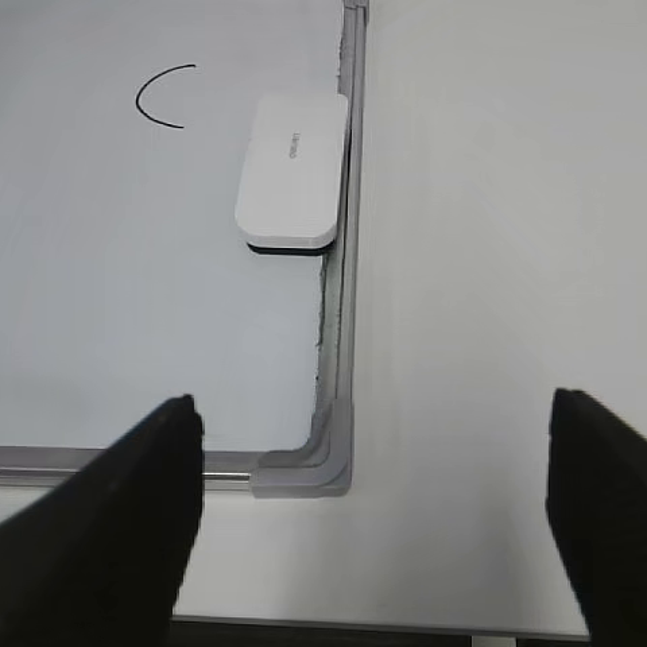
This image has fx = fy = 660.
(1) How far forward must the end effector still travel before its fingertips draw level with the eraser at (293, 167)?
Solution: 0.296 m
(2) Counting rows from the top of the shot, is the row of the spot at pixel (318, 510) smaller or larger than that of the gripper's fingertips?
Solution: larger
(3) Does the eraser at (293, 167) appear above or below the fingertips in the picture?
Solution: above
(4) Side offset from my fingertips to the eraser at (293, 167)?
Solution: 0.043 m to the left
